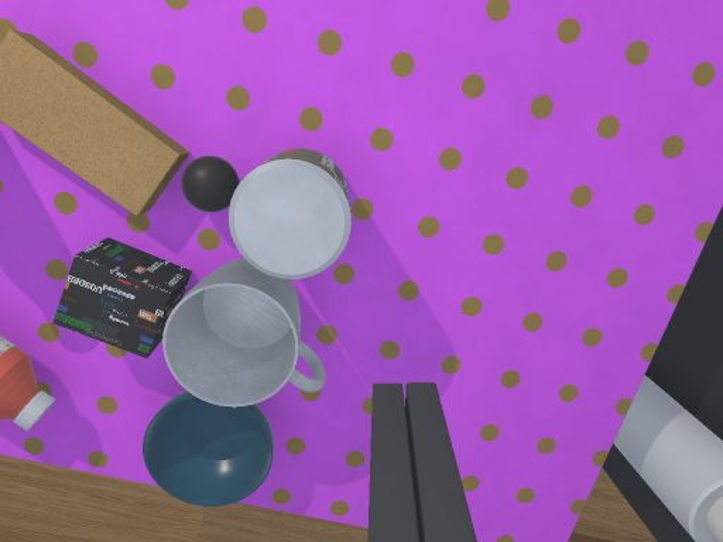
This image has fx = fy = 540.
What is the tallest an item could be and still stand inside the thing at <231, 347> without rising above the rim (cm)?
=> 8.2
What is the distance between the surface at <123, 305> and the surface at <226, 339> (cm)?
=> 9.3
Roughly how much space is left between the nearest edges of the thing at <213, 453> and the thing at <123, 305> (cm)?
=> 4.6
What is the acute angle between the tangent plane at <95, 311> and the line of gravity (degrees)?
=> 90
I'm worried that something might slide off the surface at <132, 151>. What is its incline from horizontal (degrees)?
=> 0
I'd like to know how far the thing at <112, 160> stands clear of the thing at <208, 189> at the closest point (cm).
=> 0.7
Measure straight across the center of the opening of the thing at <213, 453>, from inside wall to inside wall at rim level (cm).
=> 10.2
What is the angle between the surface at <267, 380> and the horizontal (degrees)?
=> 88
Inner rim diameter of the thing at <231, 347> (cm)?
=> 8.7
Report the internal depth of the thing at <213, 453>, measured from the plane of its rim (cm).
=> 3.8
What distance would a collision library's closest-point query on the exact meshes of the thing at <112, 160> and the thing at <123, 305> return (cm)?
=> 3.4
